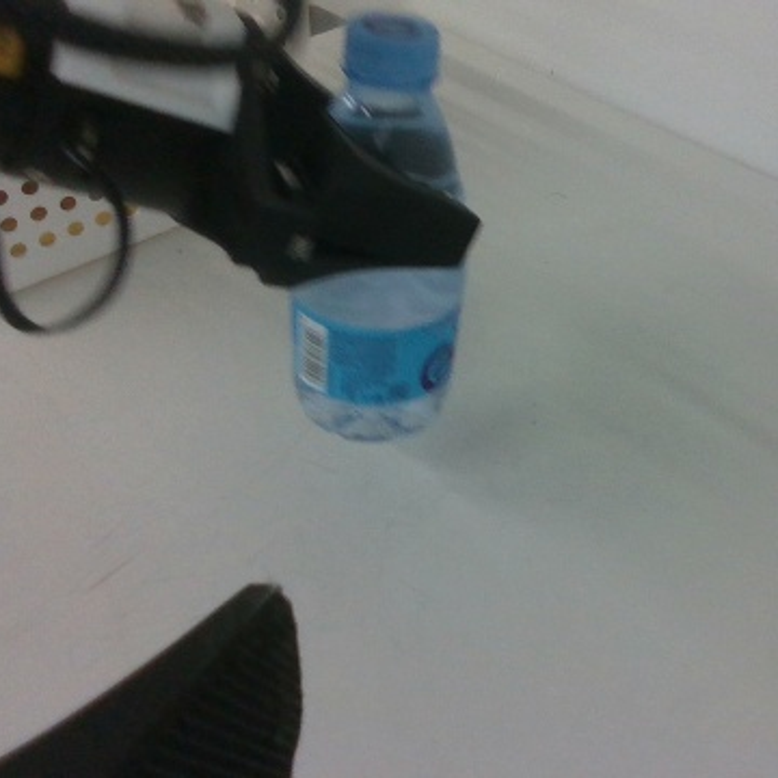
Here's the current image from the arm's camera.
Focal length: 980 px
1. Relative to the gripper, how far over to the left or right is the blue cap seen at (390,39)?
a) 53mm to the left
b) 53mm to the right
a) 53mm to the left
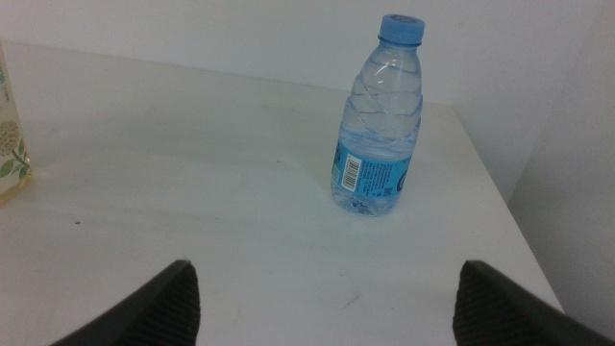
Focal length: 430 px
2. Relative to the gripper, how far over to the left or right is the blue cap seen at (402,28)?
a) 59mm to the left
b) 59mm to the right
b) 59mm to the right
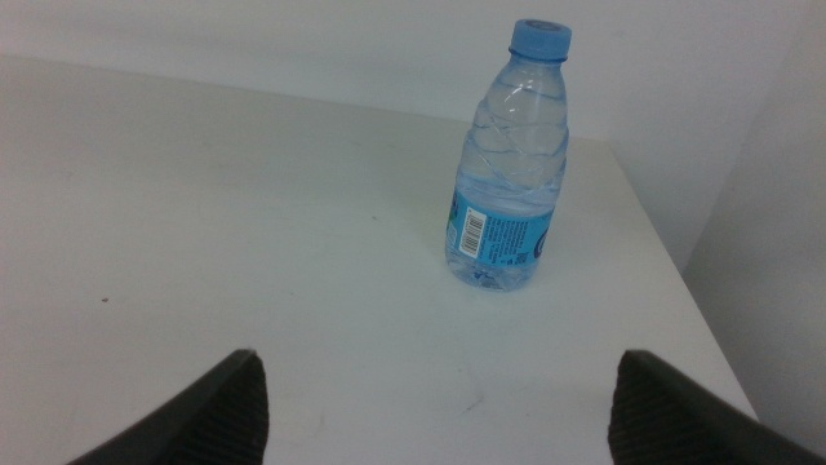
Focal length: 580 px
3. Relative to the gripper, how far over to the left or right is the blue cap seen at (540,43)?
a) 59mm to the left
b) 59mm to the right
b) 59mm to the right
